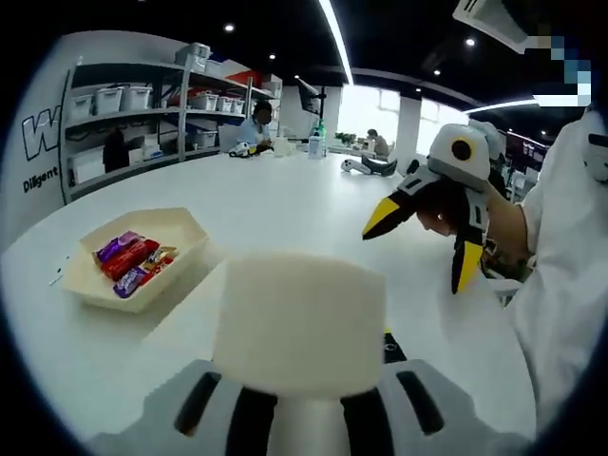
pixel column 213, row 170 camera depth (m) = 0.7
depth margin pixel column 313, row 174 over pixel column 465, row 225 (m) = 0.6
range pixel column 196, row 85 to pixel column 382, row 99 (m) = 4.5
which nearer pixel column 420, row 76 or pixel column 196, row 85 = pixel column 196, row 85
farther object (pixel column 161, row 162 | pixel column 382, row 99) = pixel column 382, row 99
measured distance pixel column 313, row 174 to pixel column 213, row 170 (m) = 0.4
